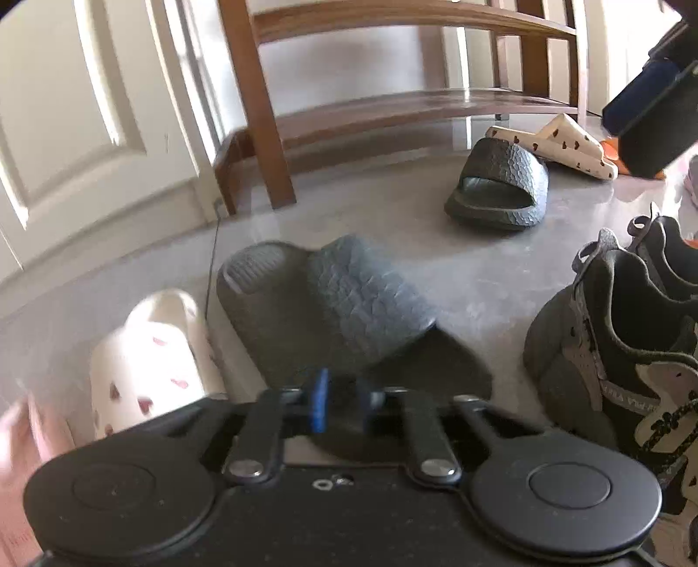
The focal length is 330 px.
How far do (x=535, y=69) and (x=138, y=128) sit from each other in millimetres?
824

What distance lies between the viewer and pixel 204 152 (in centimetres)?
36.2

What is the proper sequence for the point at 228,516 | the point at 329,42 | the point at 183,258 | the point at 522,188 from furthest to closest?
the point at 329,42, the point at 183,258, the point at 522,188, the point at 228,516

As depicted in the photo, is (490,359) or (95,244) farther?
(95,244)

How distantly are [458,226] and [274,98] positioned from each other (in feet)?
1.83

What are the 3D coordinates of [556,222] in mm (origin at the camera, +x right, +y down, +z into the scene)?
(242, -88, 305)

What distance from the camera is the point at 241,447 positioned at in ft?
0.21

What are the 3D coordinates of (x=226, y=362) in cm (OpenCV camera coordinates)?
(-9.0, 4.8, 23.7)

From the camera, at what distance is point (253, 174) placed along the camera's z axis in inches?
18.34

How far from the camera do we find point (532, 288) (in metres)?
0.24

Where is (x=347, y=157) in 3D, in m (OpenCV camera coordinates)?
(0.005, -0.246, 0.526)

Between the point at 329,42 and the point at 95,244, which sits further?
the point at 329,42

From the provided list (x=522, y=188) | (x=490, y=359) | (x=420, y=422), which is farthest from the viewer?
(x=522, y=188)

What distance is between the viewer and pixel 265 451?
2.52 inches

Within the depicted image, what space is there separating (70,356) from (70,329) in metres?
0.06

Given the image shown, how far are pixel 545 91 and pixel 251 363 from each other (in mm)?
836

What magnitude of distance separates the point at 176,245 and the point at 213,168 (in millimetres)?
118

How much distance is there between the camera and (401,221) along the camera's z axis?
0.34 m

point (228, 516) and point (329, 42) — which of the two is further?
point (329, 42)

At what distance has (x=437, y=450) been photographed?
6.5cm

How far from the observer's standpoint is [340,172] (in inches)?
19.02

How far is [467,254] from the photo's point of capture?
0.29 meters

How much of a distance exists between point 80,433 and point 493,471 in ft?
1.03
